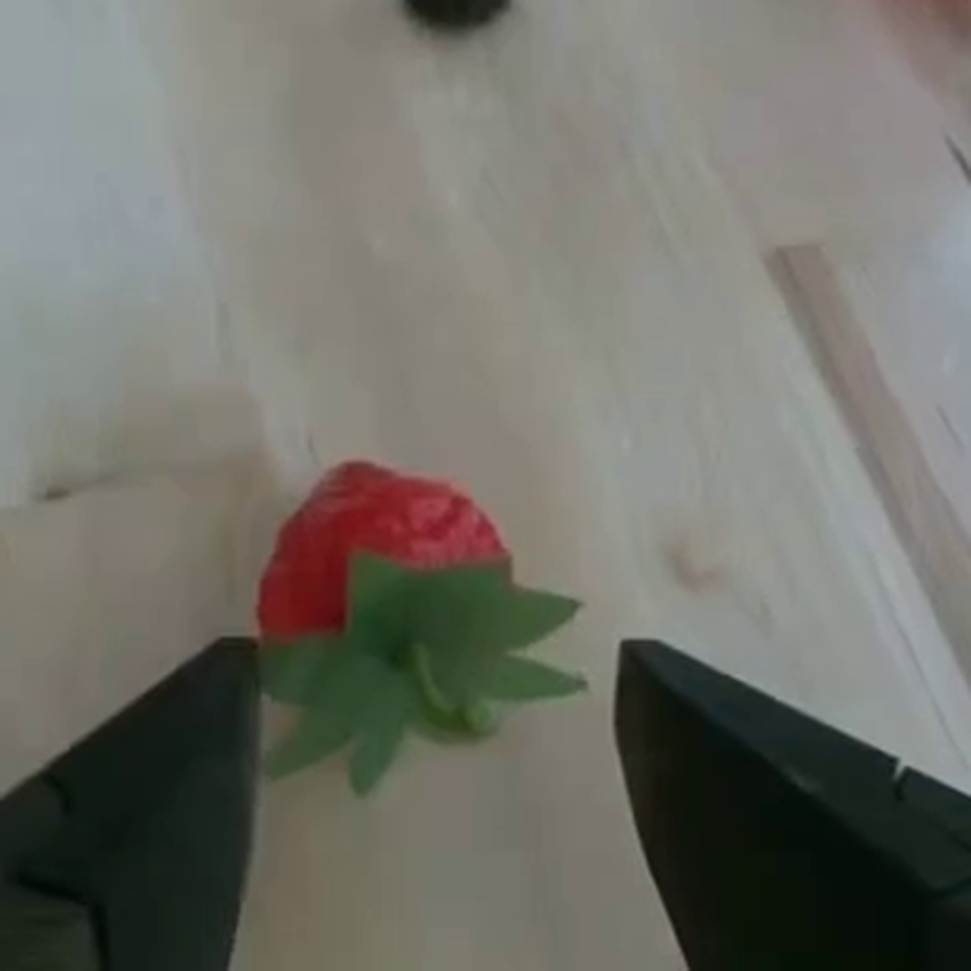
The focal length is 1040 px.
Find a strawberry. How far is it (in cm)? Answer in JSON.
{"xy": [379, 562], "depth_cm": 12.0}
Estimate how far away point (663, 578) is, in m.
0.150
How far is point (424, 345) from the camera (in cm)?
15.9
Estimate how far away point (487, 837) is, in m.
0.136
